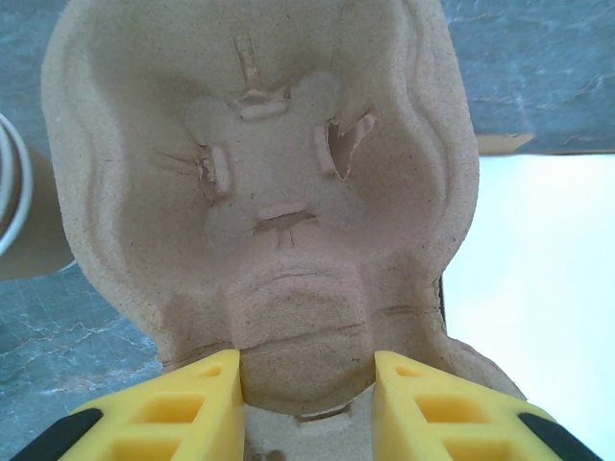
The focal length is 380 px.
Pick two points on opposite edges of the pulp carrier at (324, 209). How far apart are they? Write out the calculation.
Actual span ≈ 9.9 cm
Edges: (75, 257), (477, 180)
Span in the image = sqrt((477 - 75)^2 + (257 - 180)^2) = 409 px
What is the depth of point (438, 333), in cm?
9.4
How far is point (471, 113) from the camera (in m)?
0.274
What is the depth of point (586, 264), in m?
0.228
